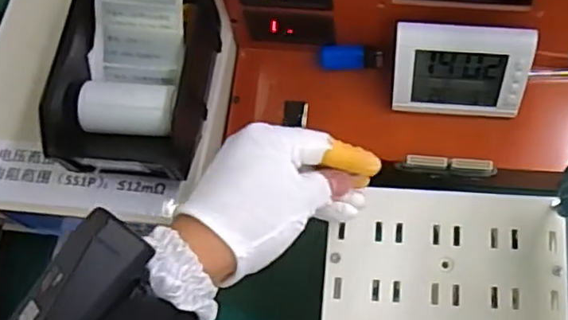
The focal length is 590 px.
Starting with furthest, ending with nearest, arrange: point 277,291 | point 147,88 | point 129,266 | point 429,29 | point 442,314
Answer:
point 277,291, point 147,88, point 429,29, point 442,314, point 129,266

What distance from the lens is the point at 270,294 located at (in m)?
0.583

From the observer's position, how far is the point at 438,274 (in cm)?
42.1

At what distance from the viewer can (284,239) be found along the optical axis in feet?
1.170

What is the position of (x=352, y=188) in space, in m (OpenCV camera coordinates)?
(0.049, 0.019, 0.409)

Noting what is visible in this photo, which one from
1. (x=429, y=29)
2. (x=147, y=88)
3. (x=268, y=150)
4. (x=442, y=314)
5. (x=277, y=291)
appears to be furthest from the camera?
(x=277, y=291)

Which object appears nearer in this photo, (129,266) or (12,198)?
(129,266)

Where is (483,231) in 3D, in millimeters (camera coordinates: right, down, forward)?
(148, 53, 424)

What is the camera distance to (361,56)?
0.538 m

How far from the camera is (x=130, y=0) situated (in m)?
0.498

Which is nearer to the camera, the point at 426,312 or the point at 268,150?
the point at 268,150

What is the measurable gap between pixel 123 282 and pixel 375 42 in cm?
31.9

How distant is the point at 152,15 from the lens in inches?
19.62

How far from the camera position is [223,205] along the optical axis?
0.345 meters

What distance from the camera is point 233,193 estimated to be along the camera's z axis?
349 mm

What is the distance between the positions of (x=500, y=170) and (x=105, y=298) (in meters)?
0.382

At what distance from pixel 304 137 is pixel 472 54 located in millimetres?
182

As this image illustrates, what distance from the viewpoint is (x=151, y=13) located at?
1.636 ft

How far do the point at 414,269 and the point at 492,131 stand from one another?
6.90 inches

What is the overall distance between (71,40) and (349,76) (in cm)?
23.4

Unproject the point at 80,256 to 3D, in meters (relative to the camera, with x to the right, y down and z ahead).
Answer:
(-0.094, 0.045, 0.296)

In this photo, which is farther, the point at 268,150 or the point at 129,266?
the point at 268,150

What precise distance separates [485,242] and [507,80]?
14.4cm
